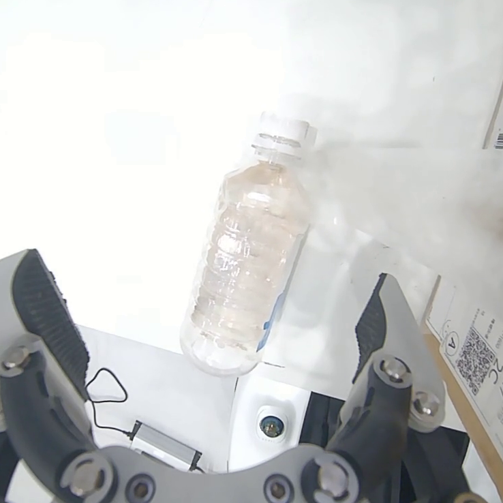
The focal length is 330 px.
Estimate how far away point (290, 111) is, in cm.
21.9
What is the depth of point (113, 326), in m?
0.331
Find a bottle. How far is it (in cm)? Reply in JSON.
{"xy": [263, 206], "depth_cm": 19.5}
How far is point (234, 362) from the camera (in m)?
0.232
